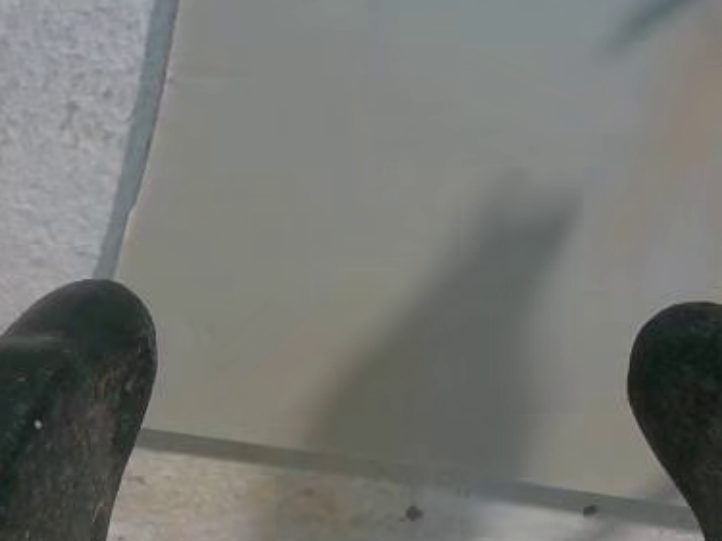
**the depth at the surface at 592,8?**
Approx. 15.3 cm.

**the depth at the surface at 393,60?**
Approx. 15.1 cm.

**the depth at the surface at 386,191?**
Approx. 16.3 cm.

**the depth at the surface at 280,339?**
Approx. 17.6 cm.

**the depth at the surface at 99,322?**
Approx. 8.6 cm.

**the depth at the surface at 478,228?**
Approx. 17.1 cm.

